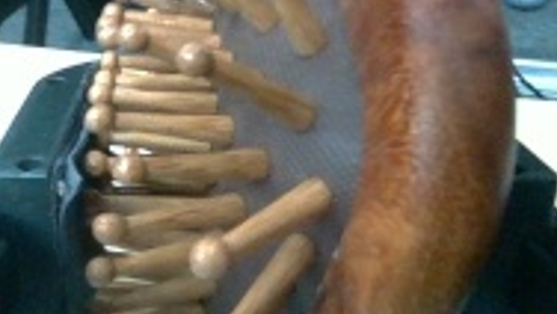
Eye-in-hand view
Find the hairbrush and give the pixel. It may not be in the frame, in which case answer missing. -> x=377, y=114
